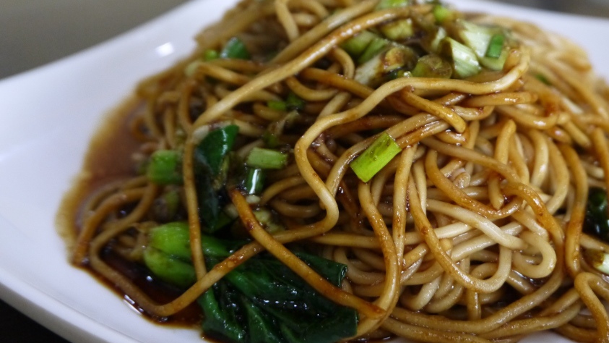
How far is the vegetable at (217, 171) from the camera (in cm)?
28.5
